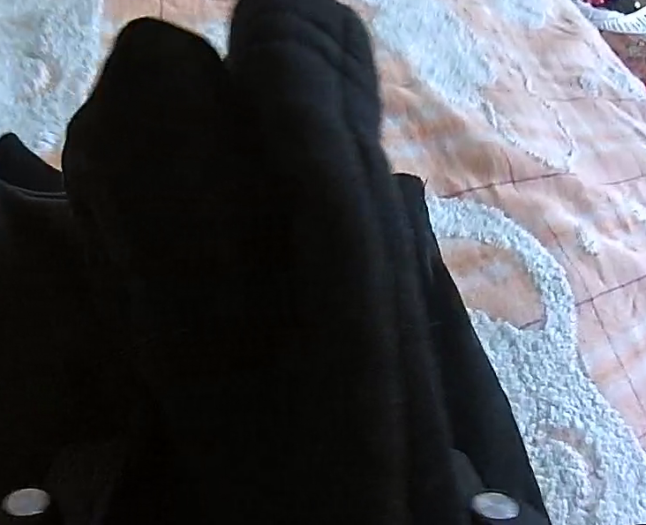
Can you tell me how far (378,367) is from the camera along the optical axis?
0.08 meters

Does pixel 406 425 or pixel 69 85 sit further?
pixel 69 85

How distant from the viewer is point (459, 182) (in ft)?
0.89

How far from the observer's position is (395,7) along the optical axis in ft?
1.14

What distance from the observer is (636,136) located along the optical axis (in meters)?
0.38

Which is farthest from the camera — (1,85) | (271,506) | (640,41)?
(640,41)

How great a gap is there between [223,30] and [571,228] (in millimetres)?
220

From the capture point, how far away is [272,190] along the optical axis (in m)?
0.08

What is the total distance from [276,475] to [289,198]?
40 mm

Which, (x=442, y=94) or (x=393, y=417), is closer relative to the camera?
(x=393, y=417)

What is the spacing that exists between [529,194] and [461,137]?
4.9 cm

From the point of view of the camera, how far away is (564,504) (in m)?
0.20

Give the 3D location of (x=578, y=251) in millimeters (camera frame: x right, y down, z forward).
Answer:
(141, -6, 277)

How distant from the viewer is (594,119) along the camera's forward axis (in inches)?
14.54

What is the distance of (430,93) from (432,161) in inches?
2.16

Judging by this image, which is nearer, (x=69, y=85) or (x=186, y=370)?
(x=186, y=370)

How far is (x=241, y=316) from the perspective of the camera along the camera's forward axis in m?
0.08

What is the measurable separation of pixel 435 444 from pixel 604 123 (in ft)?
1.25

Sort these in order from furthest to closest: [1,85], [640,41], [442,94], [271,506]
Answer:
[640,41] → [442,94] → [1,85] → [271,506]

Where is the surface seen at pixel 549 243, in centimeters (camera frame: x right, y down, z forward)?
(12.0, -1.0, 27.1)

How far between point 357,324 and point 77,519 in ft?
0.17

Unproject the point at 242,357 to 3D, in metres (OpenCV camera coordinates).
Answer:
(-0.012, 0.014, 0.078)

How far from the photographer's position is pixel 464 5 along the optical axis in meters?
0.39
